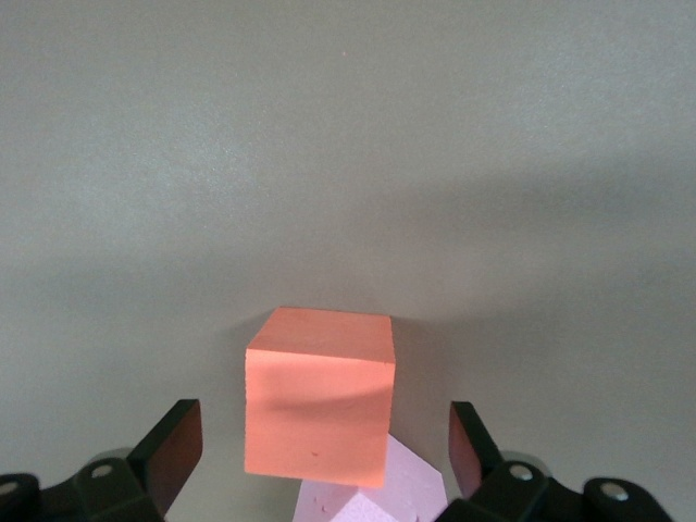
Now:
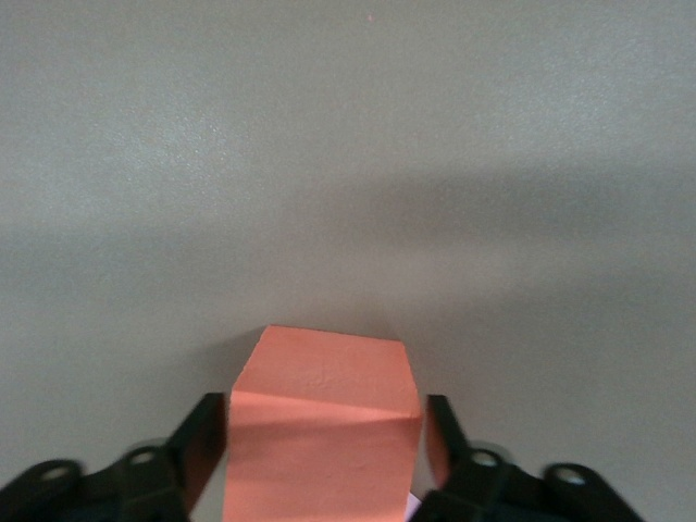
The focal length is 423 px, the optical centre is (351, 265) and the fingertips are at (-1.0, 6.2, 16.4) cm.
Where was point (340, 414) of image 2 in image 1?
[329, 367]
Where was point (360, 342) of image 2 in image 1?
[352, 316]
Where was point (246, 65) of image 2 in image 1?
[249, 98]
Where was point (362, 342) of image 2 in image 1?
[354, 316]
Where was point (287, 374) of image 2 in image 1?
[290, 340]
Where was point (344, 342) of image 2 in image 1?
[338, 317]
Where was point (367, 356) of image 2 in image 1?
[356, 326]
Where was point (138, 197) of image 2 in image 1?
[170, 208]
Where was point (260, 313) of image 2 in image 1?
[271, 297]
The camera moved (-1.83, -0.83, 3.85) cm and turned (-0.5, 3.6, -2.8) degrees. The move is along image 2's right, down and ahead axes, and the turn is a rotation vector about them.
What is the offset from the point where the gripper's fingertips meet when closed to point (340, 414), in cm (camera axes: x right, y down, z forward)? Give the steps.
Match in image 1: (329, 367)
Lens distortion: small
Without the rotation = (329, 367) rotated by (0.5, -3.6, 2.8) degrees = (297, 362)
Parallax in y = 362 - 414 = -52 px
Pixels from centre = 362 - 265 = 97 px
Depth = (focal length * move down - pixels from centre * move ahead) / parallax = (423 * (-0.83) - 97 * 3.85) / (-52) = (-351.09 - 373.45) / (-52) = -724.54 / (-52) = 13.9 cm
Right of the camera = (x - centre x) * depth / focal length = (340 - 351) * 13.9 / 423 = -0.4 cm
Down from the camera = (y - centre y) * depth / focal length = (414 - 265) * 13.9 / 423 = 4.9 cm
Offset = (right, down, depth) - fingertips = (-0.4, 4.9, 13.9) - (-1.0, 6.2, 16.4) = (0.6, -1.3, -2.5) cm
Between the fingers? maybe
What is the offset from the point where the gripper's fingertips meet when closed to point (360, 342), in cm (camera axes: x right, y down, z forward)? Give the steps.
Match in image 1: (352, 316)
Lens distortion: small
Without the rotation = (352, 316) rotated by (0.5, -3.6, 2.8) degrees = (323, 312)
Parallax in x = 323 - 360 = -37 px
Pixels from centre = 323 - 351 = -28 px
Depth = (focal length * move right - pixels from centre * move ahead) / parallax = (423 * (-1.83) - (-28) * 3.85) / (-37) = (-774.09 - (-107.8)) / (-37) = -666.29 / (-37) = 18.0 cm
Right of the camera = (x - centre x) * depth / focal length = (360 - 351) * 18.0 / 423 = 0.4 cm
Down from the camera = (y - centre y) * depth / focal length = (342 - 265) * 18.0 / 423 = 3.3 cm
Offset = (right, down, depth) - fingertips = (0.4, 3.3, 18.0) - (-1.0, 6.2, 16.4) = (1.4, -2.9, 1.6) cm
Between the fingers? no
